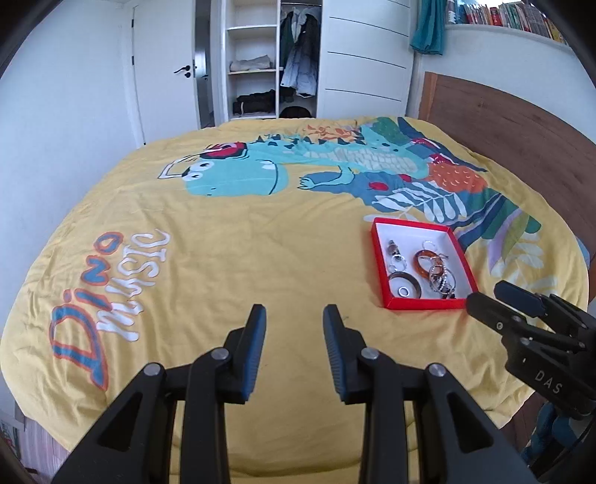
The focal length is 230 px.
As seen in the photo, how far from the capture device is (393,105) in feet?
4.624

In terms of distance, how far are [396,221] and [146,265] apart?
54.1cm

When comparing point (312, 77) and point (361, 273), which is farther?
point (312, 77)

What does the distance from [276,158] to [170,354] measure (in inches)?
27.27

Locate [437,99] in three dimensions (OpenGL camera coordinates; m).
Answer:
(0.933, 0.993, -1.038)

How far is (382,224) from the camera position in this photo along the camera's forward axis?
47.5cm

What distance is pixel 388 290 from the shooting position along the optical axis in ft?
1.135

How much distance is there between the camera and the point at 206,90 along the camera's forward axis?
1.578 metres

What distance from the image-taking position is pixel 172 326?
0.309m

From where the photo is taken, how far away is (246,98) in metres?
1.451

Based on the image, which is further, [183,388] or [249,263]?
[249,263]

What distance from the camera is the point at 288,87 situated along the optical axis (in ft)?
4.436

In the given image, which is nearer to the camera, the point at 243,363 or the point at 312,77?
the point at 243,363

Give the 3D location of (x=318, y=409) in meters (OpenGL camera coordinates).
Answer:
(0.030, -0.201, -0.239)

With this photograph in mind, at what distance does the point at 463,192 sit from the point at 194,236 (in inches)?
31.48

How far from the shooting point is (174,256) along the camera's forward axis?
0.421 meters

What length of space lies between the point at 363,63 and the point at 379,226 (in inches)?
58.71

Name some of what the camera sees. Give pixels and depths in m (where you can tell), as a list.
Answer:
- white door (163, 70)
- wooden headboard (502, 123)
- yellow dinosaur bedspread (223, 238): 0.464 m
- open wardrobe (268, 60): 1.261 m
- red box (383, 277): 0.372 m
